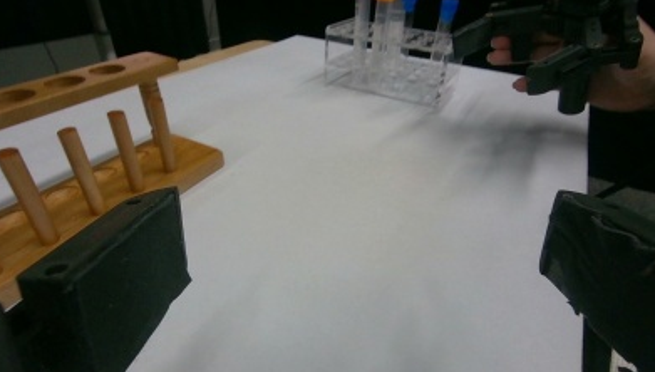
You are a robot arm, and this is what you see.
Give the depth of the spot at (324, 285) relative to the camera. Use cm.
21.0cm.
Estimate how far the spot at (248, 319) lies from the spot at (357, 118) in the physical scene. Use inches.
10.6in.
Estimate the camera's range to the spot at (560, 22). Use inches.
11.9in.
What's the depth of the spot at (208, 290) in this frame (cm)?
20.5cm.
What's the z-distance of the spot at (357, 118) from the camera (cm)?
40.6cm.
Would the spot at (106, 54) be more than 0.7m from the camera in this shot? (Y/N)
Y.
